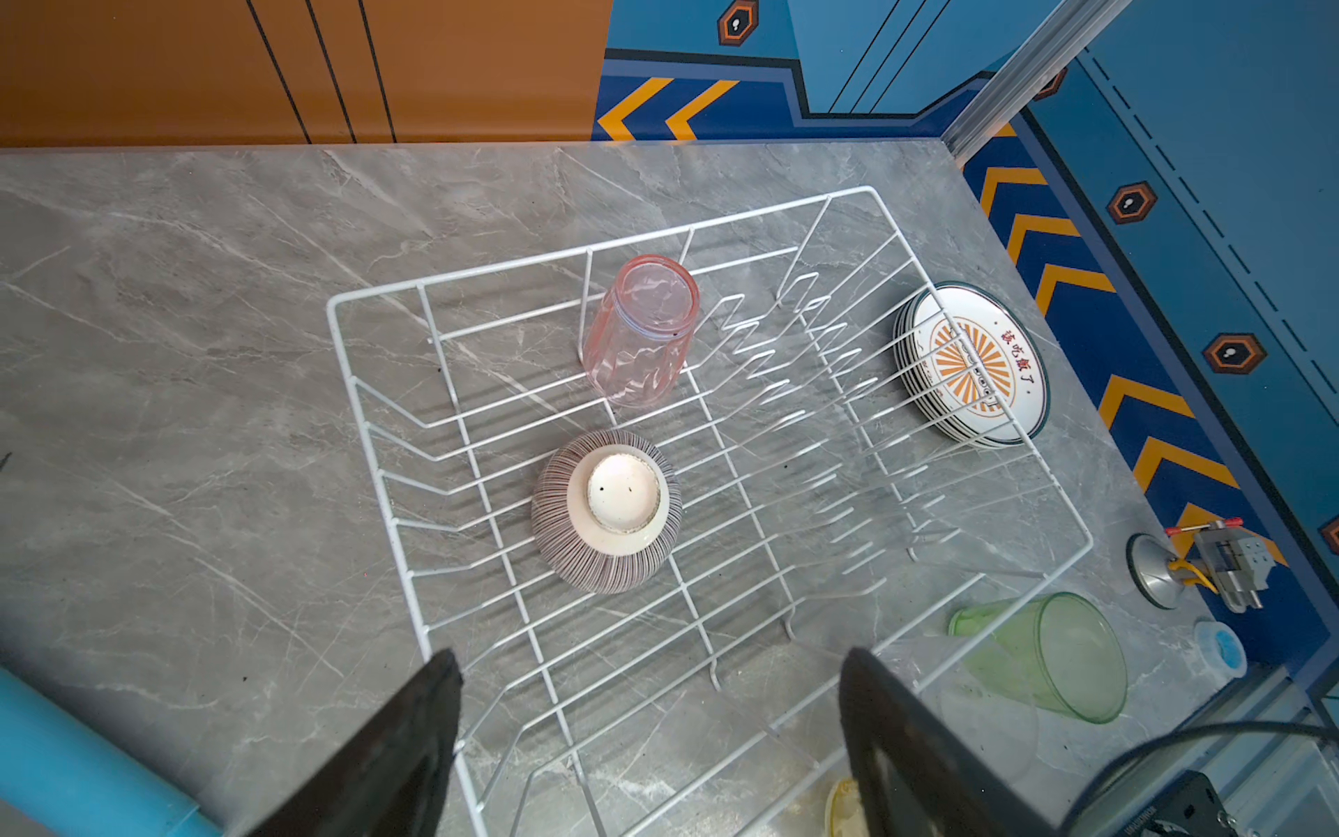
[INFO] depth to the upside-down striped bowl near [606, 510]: 30.1cm
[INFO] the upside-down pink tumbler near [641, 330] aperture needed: 7.1cm
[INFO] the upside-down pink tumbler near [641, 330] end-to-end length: 11.5cm
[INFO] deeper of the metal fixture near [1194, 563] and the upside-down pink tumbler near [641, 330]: the metal fixture
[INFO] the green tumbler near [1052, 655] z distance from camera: 34.4cm
